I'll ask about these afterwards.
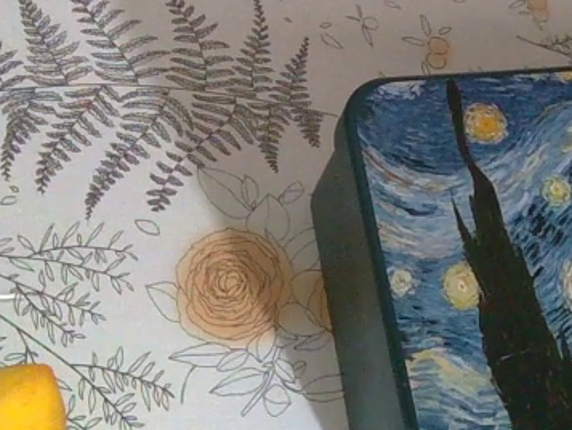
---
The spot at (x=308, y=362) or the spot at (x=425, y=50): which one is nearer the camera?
the spot at (x=308, y=362)

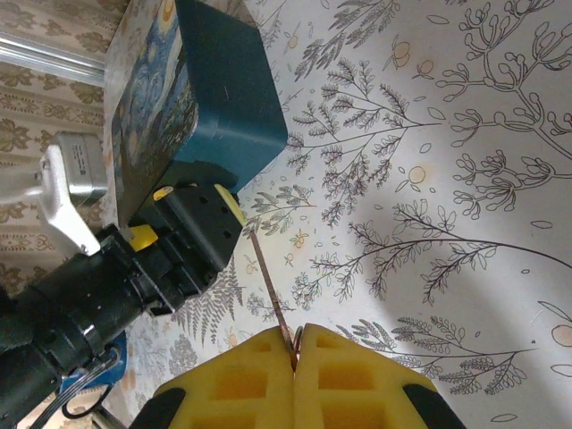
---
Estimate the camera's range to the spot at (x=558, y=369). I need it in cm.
approximately 12.9cm

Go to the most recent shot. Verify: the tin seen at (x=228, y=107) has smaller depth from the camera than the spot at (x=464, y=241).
no

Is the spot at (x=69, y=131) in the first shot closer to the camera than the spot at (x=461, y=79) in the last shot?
no

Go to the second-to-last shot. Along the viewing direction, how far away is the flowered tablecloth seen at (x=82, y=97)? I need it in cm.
approximately 23.9cm

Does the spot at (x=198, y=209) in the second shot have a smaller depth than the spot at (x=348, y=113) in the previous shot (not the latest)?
no

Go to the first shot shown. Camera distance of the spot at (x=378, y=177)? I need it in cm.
approximately 16.2cm

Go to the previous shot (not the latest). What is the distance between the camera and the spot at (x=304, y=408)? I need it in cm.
approximately 21.6cm

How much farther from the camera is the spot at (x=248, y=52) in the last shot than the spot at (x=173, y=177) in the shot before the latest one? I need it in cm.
3.6cm

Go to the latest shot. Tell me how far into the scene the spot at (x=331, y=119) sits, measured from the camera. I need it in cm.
approximately 22.5cm

